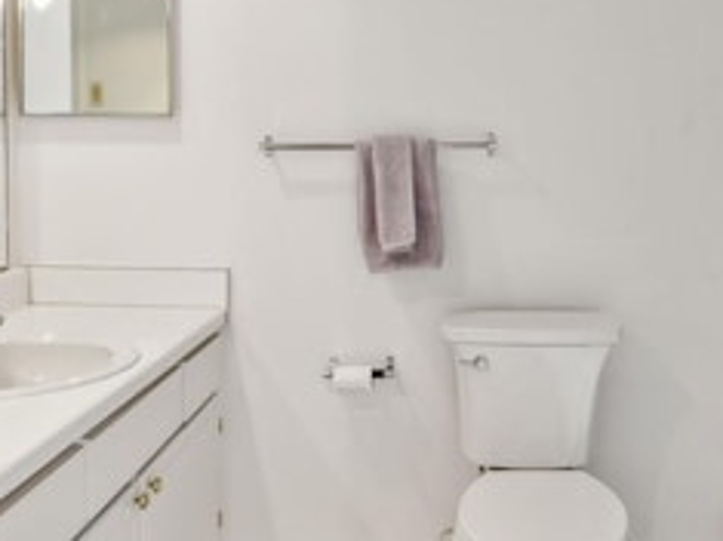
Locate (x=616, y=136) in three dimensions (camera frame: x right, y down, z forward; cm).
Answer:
(71, -37, 192)

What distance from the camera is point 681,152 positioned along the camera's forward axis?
1.91m

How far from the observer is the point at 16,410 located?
1.40 metres

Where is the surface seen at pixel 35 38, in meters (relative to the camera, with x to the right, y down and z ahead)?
(-0.87, -0.65, 2.09)

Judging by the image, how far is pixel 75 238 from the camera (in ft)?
7.15

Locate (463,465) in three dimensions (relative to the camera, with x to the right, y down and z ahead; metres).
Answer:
(0.30, 0.53, 2.15)

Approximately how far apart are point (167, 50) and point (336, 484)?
1.28 m

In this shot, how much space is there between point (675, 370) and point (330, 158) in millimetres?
1117

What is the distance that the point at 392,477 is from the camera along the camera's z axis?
85.9 inches

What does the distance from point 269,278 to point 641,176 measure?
3.48 ft

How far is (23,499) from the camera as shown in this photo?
125cm

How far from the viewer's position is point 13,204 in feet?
7.15

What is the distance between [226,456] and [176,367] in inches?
18.9

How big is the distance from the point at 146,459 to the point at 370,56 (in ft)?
3.63

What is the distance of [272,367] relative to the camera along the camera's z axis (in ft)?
7.11

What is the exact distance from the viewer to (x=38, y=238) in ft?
7.21

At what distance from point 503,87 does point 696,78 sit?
1.73ft

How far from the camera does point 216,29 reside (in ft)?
6.61
